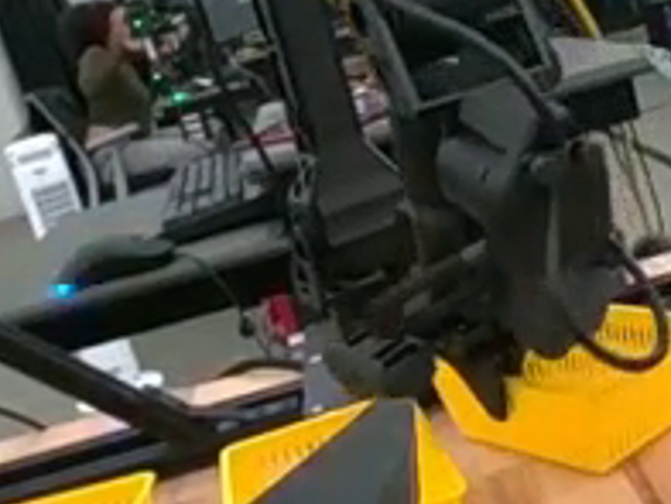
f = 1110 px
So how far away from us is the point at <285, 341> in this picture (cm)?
99.6 cm from the camera.
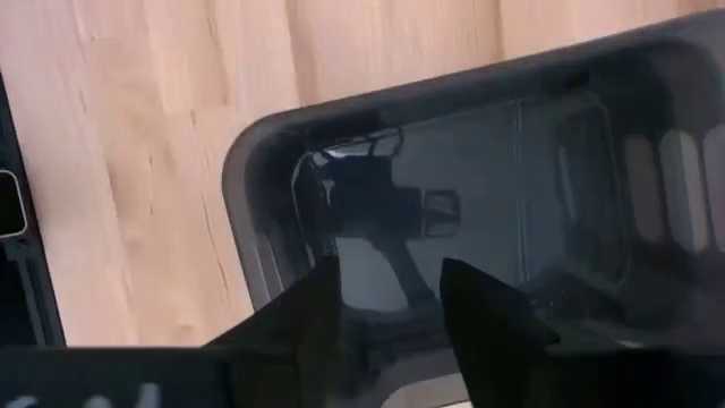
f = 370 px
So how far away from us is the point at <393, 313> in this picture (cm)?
24.4 cm from the camera.
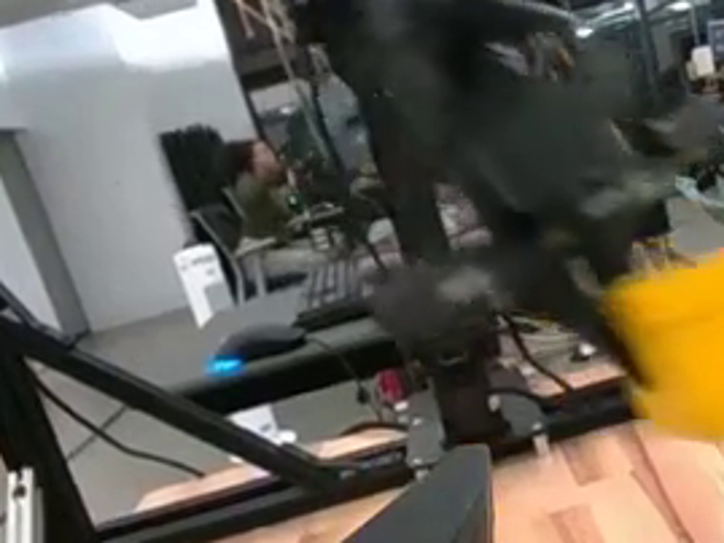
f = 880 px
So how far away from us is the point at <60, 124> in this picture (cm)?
507.4 cm from the camera.
